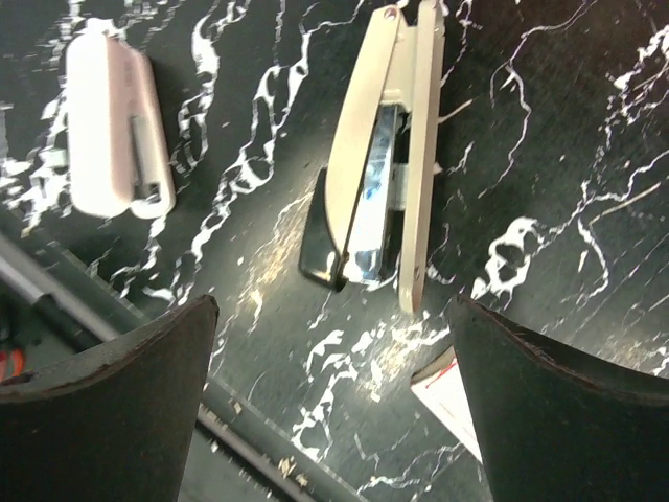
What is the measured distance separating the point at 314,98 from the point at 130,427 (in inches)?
7.92

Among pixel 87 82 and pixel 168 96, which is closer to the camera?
pixel 87 82

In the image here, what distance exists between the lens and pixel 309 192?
0.809 ft

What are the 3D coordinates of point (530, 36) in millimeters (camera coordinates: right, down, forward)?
(98, -112, 206)

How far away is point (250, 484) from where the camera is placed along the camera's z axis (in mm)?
285

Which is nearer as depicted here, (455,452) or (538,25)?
(538,25)

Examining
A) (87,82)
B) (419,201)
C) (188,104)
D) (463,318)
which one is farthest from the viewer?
(188,104)

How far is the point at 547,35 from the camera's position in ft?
0.670

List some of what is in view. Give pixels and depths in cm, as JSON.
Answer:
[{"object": "stapler", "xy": [382, 157], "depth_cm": 20.9}]

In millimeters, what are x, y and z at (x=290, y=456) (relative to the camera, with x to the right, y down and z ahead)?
(-33, 138, 280)

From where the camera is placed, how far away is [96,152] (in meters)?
0.221

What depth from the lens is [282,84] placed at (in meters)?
0.242

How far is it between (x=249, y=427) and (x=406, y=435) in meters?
0.109

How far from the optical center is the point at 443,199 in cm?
22.8

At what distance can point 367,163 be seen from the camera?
210mm

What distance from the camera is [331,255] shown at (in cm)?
22.0

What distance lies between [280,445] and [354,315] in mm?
110

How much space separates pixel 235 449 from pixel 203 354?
189mm
